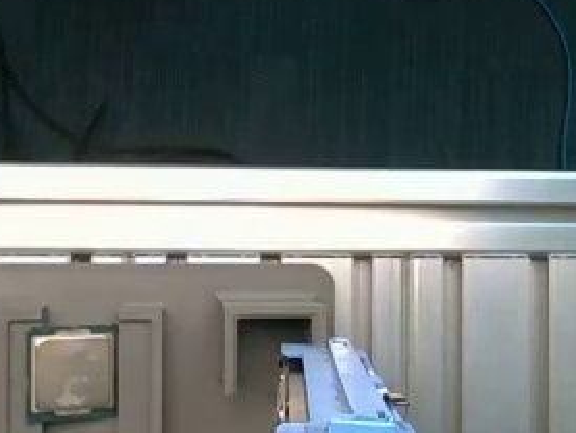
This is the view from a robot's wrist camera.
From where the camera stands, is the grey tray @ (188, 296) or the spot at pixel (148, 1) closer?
The grey tray @ (188, 296)

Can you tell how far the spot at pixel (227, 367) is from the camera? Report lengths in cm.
30.8 cm

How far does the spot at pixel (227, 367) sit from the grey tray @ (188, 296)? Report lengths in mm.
45 mm

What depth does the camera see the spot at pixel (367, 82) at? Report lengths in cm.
120.7 cm

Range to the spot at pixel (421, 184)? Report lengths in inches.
14.2 in

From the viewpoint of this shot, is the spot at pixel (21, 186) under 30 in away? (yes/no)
Yes

